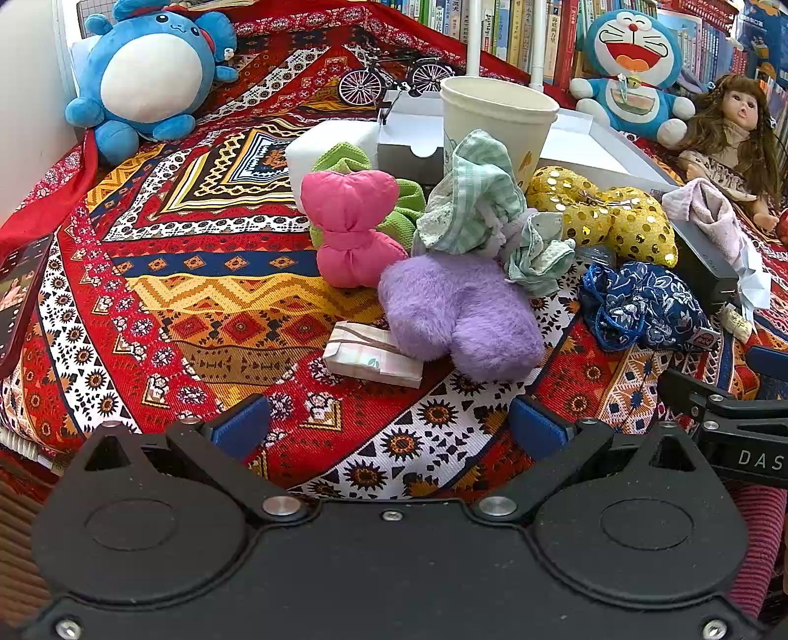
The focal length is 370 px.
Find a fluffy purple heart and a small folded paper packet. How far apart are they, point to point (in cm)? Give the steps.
Fluffy purple heart: pixel (463, 315), depth ≈ 15.5 cm
Small folded paper packet: pixel (372, 352), depth ≈ 15.9 cm
Gap across the image ≈ 4.2 cm
Depth gap = 15.9 - 15.5 = 0.4 cm
Distance = √(gap across the image² + depth gap²) = √(4.2² + 0.4²) = 4.2 cm
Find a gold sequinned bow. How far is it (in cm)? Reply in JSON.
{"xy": [606, 216], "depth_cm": 20.1}
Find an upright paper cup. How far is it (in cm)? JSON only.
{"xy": [495, 123], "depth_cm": 17.9}
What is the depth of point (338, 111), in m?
0.446
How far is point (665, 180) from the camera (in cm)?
28.6
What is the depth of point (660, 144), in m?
0.436
